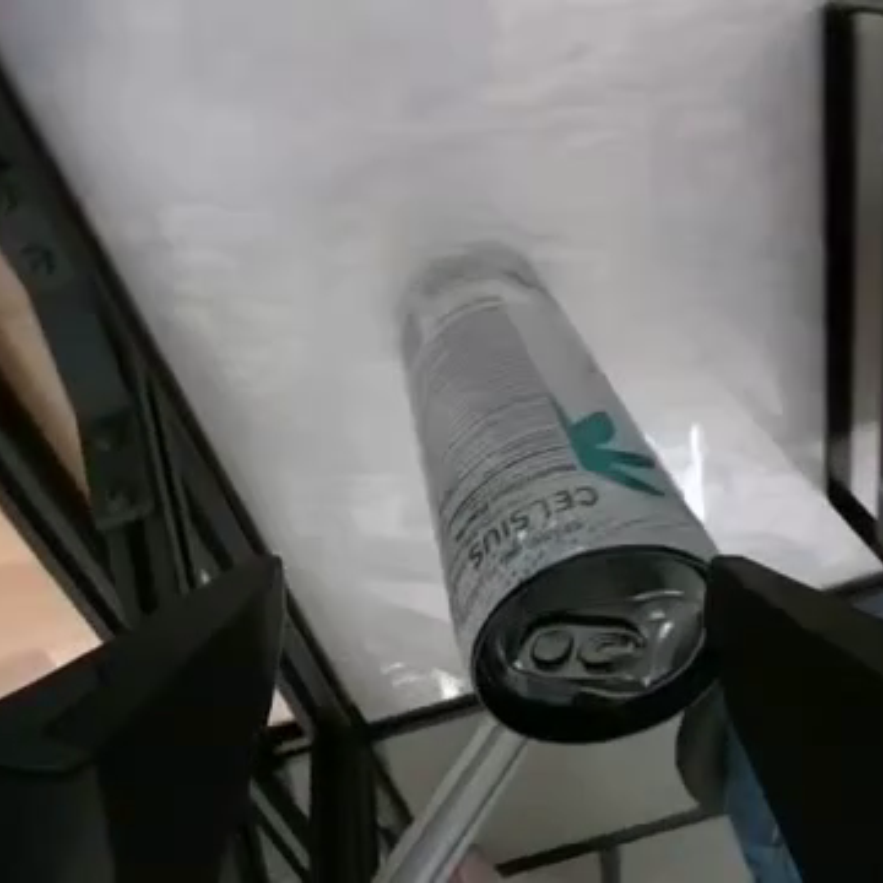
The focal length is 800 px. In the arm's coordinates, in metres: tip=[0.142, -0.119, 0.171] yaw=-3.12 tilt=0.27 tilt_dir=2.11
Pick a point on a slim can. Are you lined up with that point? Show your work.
Slim can: pixel (575, 548)
Where the gripper would land: (370, 198)
Gap right in the image ≈ 0.024 m
Gap up in the image ≈ -0.021 m
Image right, in the arm's axes = (cos(yaw), sin(yaw)) = (cos(-3.12), sin(-3.12)) = (-1.000, -0.022)
Image up, in the arm's axes = (-sin(yaw), cos(yaw)) = (0.022, -1.000)
Move = gap right * image right + gap up * image up = 0.024 * (-1.000, -0.022) + (-0.021) * (0.022, -1.000) = (-0.024, 0.020) m
Goal = tip + move = (0.142, -0.119) + (-0.024, 0.020) = (0.118, -0.099) m
Length of the move = sqrt((-0.024)^2 + 0.020^2) = 0.031 m
Lined up (within 0.02 m)? 0.031 >= 0.02, so no
